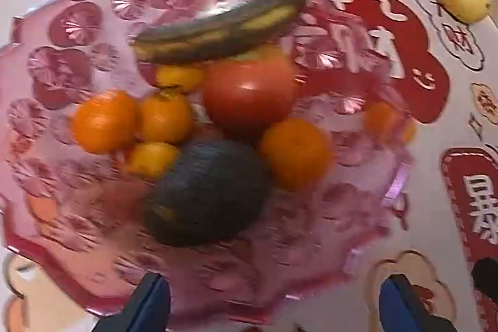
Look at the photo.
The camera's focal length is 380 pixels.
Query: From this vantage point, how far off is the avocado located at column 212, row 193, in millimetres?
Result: Estimated at 185 mm.
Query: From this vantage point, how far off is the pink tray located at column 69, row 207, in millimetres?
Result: Estimated at 193 mm.
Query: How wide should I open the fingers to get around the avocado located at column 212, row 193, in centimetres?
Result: That'd be about 5.0 cm.
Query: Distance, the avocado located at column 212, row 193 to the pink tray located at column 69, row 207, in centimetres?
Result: My estimate is 8.7 cm.
